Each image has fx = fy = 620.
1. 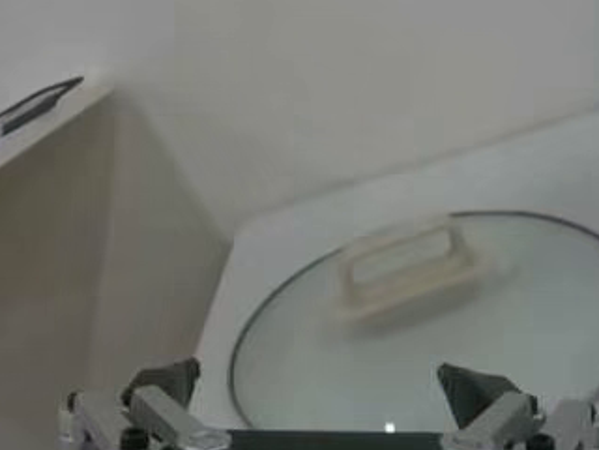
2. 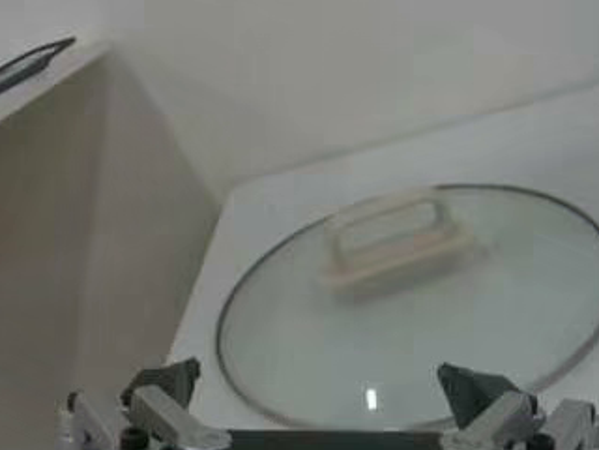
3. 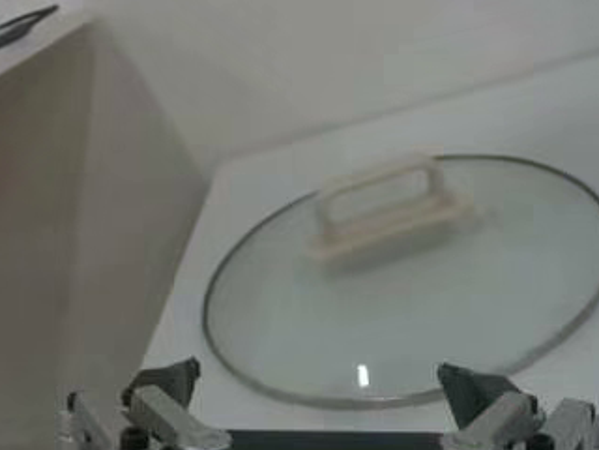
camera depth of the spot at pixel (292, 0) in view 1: 63 cm
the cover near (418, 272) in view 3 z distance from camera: 41 cm
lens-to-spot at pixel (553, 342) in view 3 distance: 32 cm
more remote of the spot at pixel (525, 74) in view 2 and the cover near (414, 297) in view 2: the spot at pixel (525, 74) in view 2
